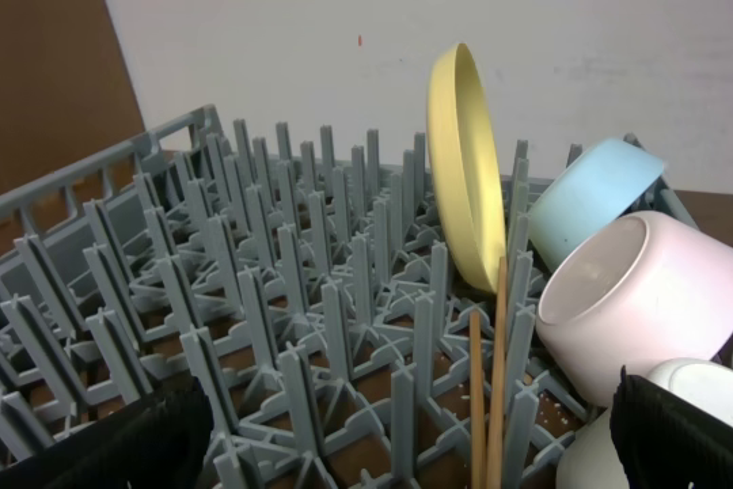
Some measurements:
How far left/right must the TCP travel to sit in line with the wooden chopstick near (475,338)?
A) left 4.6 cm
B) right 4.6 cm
B

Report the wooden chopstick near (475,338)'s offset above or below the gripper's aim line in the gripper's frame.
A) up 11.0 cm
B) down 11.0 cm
B

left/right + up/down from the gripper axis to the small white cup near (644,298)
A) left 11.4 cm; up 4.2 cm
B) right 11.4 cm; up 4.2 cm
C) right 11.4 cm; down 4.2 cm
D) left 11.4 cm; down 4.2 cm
C

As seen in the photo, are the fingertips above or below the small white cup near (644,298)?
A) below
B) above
A

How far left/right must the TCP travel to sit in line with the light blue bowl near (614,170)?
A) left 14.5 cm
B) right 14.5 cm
B

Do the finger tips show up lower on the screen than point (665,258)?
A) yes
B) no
A

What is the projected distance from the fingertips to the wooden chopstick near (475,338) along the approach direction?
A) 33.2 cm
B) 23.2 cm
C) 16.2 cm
C

